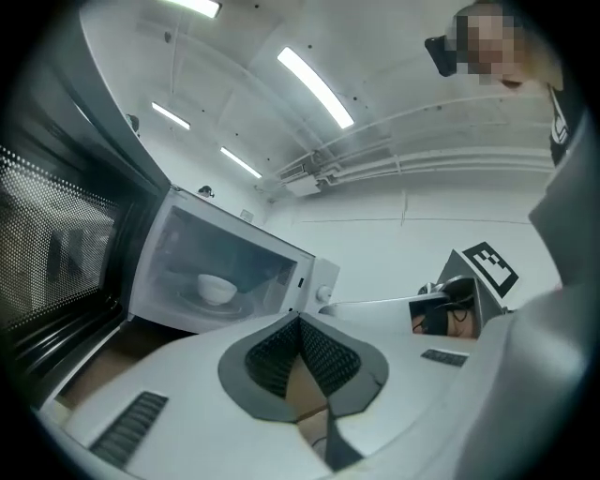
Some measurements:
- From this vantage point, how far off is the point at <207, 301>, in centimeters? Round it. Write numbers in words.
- Twenty-six centimetres.
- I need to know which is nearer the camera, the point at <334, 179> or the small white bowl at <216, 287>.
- The small white bowl at <216, 287>.
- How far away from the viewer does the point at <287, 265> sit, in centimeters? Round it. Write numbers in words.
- Thirty-five centimetres.
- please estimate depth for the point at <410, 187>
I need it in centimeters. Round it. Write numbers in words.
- One hundred ninety-two centimetres.
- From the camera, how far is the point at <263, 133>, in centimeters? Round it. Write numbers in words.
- Two hundred seventy-two centimetres.
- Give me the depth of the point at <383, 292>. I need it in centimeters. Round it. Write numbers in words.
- One hundred sixty-one centimetres.
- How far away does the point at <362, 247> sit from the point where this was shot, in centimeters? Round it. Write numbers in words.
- Two hundred twelve centimetres.
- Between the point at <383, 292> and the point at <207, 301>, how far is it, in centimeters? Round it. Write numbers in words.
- One hundred ninety-five centimetres.
